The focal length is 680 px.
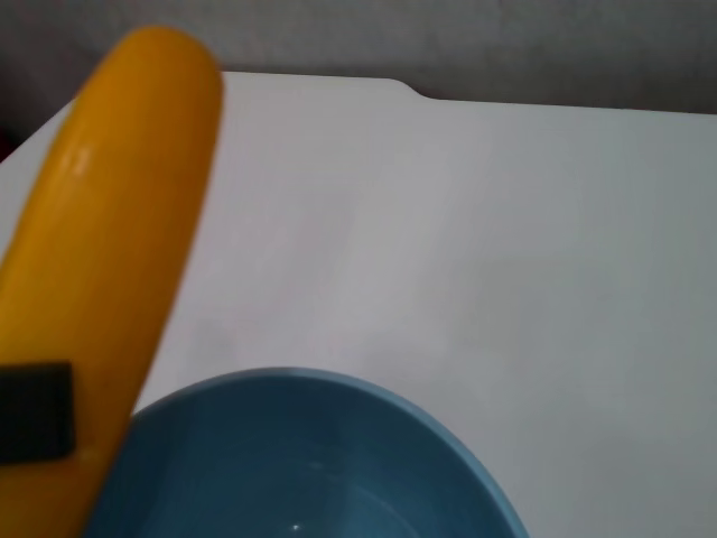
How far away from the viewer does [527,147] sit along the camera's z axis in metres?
0.471

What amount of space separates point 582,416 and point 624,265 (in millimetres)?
99

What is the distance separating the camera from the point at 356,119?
56.8 cm

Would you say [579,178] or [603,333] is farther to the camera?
[579,178]

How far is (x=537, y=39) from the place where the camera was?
50.0 centimetres

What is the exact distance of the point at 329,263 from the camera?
450 mm

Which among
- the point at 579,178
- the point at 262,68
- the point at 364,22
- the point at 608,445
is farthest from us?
the point at 262,68

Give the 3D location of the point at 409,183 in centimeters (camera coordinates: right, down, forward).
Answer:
(3.1, -6.2, 48.4)

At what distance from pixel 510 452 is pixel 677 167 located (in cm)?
21.2

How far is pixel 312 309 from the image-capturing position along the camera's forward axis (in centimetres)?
42.4

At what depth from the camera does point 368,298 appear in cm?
41.6

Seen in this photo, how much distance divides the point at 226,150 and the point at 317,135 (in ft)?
0.282

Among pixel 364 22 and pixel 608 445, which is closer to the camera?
pixel 608 445

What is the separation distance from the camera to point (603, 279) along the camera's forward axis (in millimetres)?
371

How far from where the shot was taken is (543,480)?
11.94 inches

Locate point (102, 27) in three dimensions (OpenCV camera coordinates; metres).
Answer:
(-0.304, -0.280, 0.789)

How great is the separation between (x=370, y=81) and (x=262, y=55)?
0.450 ft

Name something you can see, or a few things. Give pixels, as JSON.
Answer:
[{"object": "banana", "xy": [108, 257]}, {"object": "bowl", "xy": [303, 460]}]
